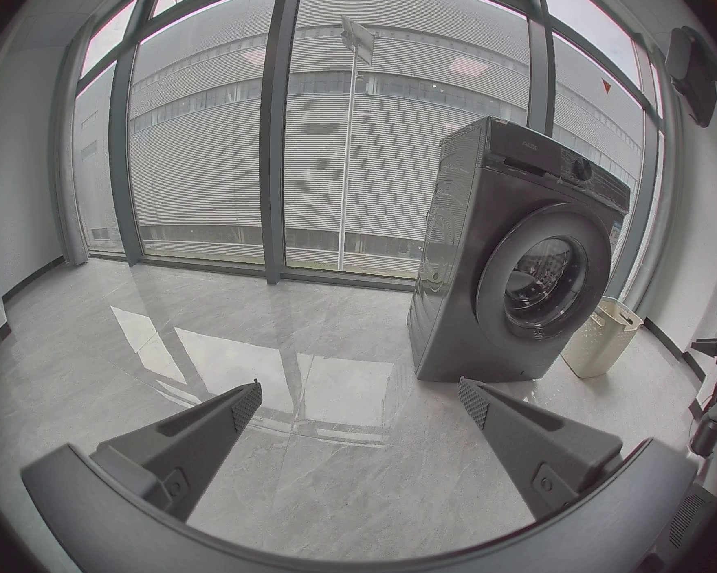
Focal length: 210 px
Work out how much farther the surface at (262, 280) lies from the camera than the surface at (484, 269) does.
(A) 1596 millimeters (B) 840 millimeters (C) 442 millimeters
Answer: B
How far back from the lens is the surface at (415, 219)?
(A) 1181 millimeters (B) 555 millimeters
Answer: A
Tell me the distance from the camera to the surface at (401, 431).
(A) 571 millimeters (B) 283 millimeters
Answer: A
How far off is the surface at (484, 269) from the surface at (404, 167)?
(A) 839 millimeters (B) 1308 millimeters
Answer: A
